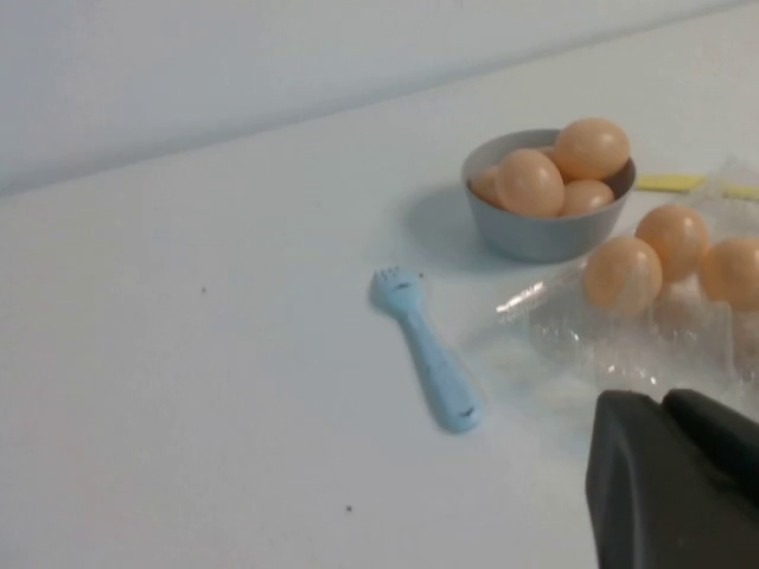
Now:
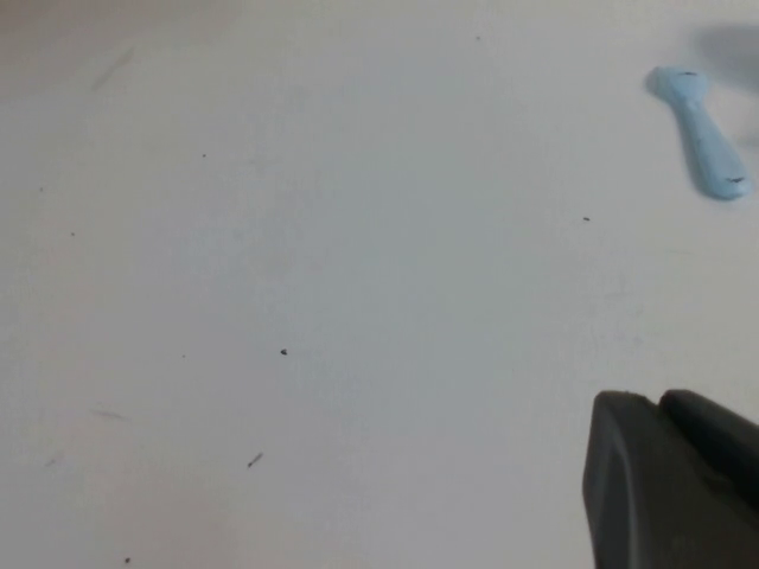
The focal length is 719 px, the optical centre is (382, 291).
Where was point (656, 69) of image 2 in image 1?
[375, 277]
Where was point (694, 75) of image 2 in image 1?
[407, 286]
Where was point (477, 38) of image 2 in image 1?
[202, 288]
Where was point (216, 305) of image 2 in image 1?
out of view
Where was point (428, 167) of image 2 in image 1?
[185, 500]
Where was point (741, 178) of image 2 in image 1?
[472, 408]
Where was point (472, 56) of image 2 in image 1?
[202, 315]
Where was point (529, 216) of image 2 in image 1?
[296, 532]
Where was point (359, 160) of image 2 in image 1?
[112, 517]
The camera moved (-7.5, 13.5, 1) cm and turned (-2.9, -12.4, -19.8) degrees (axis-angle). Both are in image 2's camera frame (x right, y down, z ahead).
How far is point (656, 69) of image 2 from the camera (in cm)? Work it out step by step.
In image 1: (375, 277)
Lens distortion: small
Corrected for the turn = (375, 277) rotated by (2.9, 12.4, 19.8) degrees = (542, 266)
Disparity in y = 266 - 69 = 197 px
Pixels from centre = 266 - 291 = -25 px
Depth = (focal length × move down - pixels from centre × move ahead) / disparity = (719 × 13.5 - (-25) × 1) / 197 = (9706.5 - (-25)) / 197 = 9731.5 / 197 = 49.4 cm
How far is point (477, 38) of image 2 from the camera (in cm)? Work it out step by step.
In image 1: (202, 288)
Lens distortion: small
Corrected for the turn = (202, 288) rotated by (2.9, 12.4, 19.8) degrees = (375, 220)
Disparity in y = 220 - 38 = 182 px
Pixels from centre = 220 - 291 = -71 px
Depth = (focal length × move down - pixels from centre × move ahead) / disparity = (719 × 13.5 - (-71) × 1) / 182 = (9706.5 - (-71)) / 182 = 9777.5 / 182 = 53.7 cm
